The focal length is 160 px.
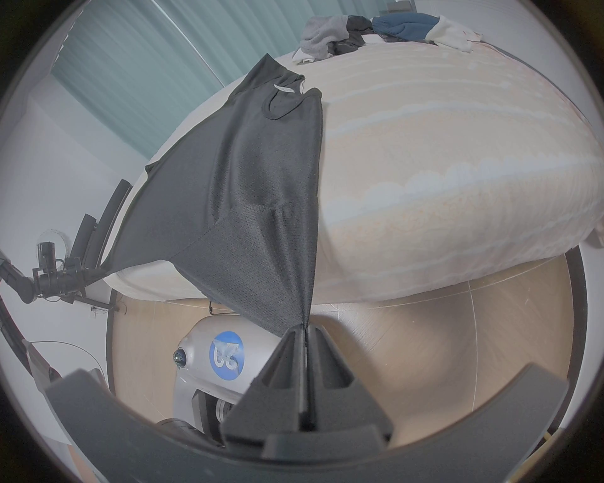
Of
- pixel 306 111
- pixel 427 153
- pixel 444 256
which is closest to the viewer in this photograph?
pixel 427 153

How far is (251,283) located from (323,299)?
0.373 ft

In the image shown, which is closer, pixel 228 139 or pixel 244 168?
pixel 244 168

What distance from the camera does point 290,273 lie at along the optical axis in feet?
0.351

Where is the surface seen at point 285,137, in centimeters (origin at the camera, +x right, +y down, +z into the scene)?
(-1.5, -10.3, 14.4)

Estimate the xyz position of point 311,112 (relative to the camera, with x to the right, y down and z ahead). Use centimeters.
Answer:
(1.1, -13.4, 14.1)

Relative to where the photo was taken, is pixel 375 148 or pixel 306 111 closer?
pixel 375 148

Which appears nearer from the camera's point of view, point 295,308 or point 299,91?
point 295,308

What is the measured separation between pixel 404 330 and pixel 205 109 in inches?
45.82

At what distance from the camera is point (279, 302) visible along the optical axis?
107 mm

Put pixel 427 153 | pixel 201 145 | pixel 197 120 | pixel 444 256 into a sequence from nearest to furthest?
pixel 427 153, pixel 444 256, pixel 201 145, pixel 197 120

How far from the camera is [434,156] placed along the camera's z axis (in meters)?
0.082

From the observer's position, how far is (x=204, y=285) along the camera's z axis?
15.0cm

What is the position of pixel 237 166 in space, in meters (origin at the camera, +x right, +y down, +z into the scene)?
(-0.066, -0.077, 0.152)

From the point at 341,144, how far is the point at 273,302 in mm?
131

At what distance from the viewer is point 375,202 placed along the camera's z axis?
0.094 m

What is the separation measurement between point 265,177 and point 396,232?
114 mm

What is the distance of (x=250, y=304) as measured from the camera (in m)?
0.118

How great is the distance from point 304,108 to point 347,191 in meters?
0.128

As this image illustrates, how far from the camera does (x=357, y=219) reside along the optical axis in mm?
99

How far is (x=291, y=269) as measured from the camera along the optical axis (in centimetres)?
10.7

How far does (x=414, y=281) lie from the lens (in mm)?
149

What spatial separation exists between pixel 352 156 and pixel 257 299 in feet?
0.415
